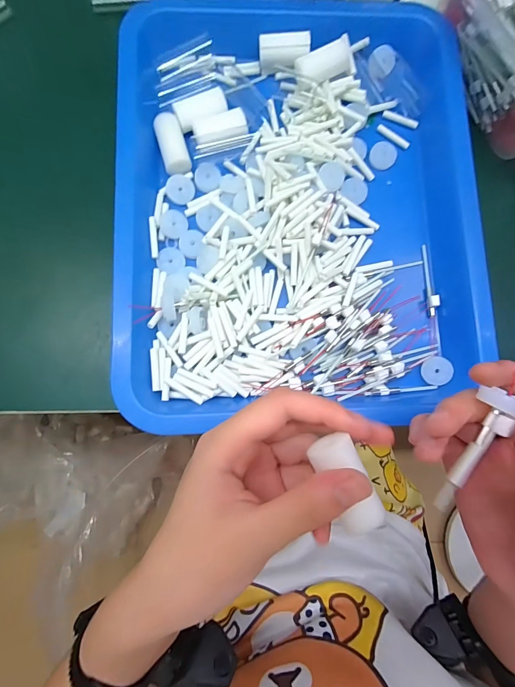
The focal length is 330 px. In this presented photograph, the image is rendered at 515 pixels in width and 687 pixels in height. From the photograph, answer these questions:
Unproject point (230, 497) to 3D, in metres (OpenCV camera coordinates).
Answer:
(-0.012, 0.069, 0.146)

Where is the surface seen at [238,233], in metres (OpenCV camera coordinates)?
(-0.014, -0.083, 0.252)

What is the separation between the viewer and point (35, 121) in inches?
21.76

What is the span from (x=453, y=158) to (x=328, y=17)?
173 millimetres

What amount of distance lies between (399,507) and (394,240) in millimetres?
315

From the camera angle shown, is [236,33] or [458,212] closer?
[458,212]

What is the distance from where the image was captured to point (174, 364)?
23.7 centimetres

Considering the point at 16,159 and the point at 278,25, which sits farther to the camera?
the point at 16,159

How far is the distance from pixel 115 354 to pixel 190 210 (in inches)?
5.04

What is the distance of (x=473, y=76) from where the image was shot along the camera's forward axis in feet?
0.89

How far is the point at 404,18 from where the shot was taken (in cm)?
27.7

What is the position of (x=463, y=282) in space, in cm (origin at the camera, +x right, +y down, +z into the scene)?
(15.2, -4.4, 24.1)

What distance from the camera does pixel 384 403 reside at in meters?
0.24

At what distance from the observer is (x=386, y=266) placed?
260mm

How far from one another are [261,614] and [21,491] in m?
0.85

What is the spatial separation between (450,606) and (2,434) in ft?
3.09

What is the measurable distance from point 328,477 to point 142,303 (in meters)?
0.17

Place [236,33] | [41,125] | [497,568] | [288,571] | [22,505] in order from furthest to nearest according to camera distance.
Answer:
1. [22,505]
2. [41,125]
3. [288,571]
4. [236,33]
5. [497,568]

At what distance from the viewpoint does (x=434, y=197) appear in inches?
10.38

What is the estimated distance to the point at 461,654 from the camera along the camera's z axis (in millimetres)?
230

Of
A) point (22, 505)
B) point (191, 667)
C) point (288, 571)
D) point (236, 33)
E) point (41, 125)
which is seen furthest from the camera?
point (22, 505)

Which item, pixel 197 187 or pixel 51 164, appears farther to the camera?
pixel 51 164

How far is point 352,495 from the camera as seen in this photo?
0.418ft
